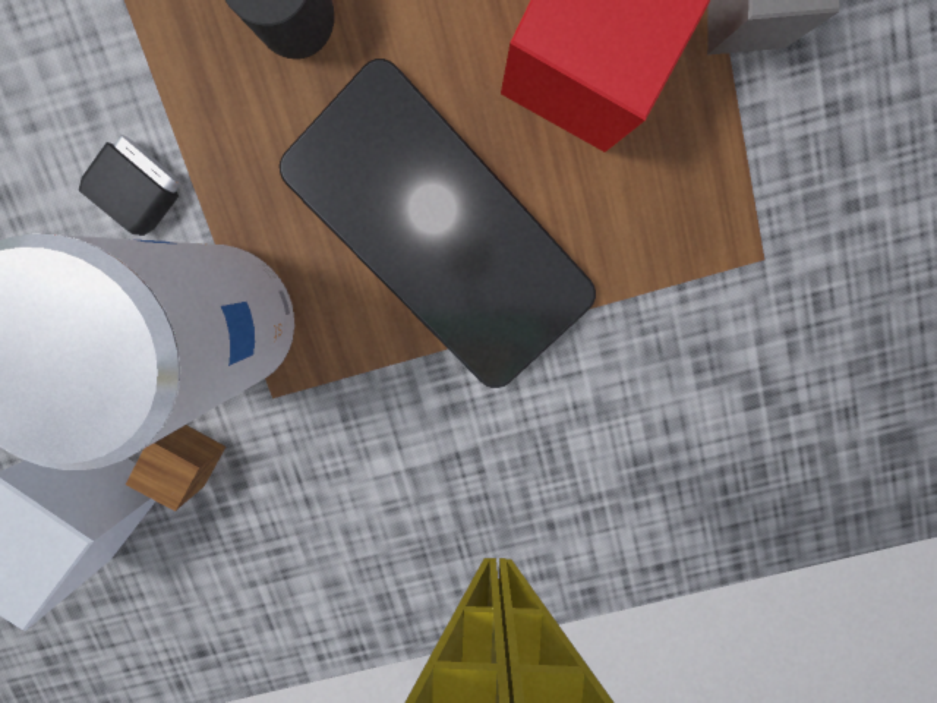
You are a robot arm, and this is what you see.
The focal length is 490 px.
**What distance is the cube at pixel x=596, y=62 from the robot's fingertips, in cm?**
18.1 cm.

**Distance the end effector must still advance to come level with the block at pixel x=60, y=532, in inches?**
2.9 in.

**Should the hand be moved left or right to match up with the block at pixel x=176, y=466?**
Left.

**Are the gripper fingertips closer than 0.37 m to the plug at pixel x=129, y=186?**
Yep.

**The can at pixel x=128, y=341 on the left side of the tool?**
Yep.

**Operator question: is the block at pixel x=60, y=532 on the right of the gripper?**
Nope.

